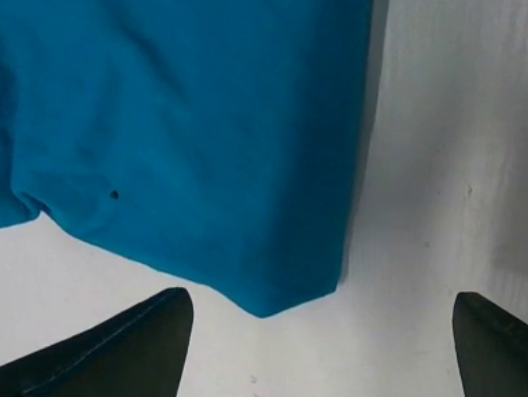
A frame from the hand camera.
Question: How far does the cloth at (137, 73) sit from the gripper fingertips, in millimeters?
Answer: 97

